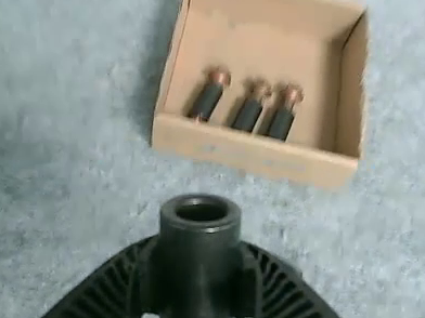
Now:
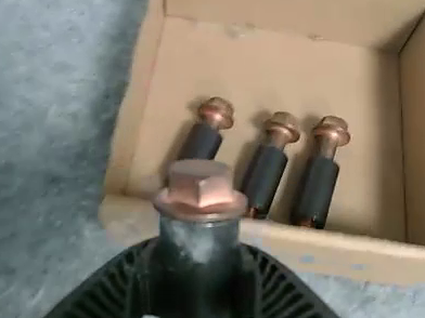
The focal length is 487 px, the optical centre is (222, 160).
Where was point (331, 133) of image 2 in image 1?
[291, 94]
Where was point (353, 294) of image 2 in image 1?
[297, 192]
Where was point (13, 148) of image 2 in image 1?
[91, 89]
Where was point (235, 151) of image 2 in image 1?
[230, 102]
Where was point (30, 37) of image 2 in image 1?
[99, 18]
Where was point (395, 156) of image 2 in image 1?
[331, 112]
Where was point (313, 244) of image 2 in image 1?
[273, 151]
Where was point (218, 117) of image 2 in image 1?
[221, 80]
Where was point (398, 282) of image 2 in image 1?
[324, 185]
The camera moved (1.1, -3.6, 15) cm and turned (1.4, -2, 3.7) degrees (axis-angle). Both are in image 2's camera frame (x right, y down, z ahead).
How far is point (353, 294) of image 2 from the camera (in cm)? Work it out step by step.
In image 1: (297, 192)
Lens distortion: small
Corrected for the turn = (297, 192) rotated by (-1.4, 2, -3.7) degrees = (317, 199)
Shift in y = 199 - 294 = -95 px
Pixels from centre = 199 - 160 = 39 px
Depth = (focal length · move down - pixels from centre · move ahead) / shift = (487 · (-3.6) - 39 · 15) / (-95) = (-1753.2 - 585) / (-95) = -2338.2 / (-95) = 24.6 cm
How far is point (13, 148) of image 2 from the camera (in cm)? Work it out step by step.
In image 1: (91, 89)
Lens distortion: small
Corrected for the turn = (91, 89) rotated by (-1.4, 2, -3.7) degrees = (106, 110)
Shift in x = 106 - 13 = 93 px
Pixels from centre = 106 - 222 = -116 px
Depth = (focal length · move right - pixels from centre · move ahead) / shift = (487 · 1.1 - (-116) · 15) / 93 = (535.7 - (-1740)) / 93 = 2275.7 / 93 = 24.5 cm
